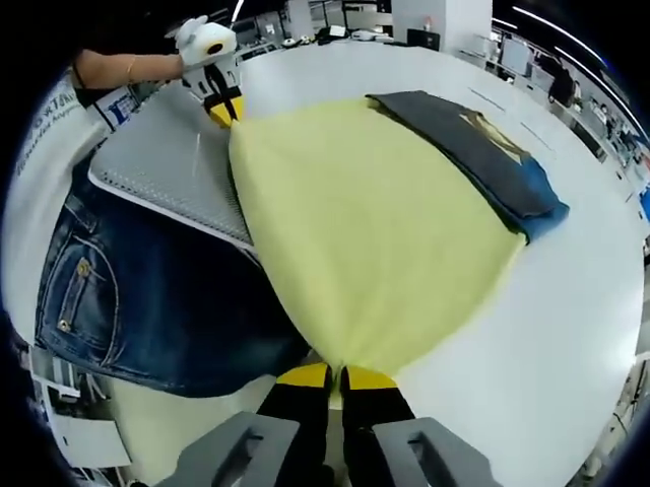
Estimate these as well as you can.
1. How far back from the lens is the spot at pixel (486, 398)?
4.1 inches
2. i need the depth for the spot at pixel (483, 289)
5.5 inches
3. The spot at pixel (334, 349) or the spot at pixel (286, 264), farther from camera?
the spot at pixel (286, 264)
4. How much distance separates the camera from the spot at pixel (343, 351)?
4.6 inches
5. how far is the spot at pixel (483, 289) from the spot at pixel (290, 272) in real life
5.8 inches
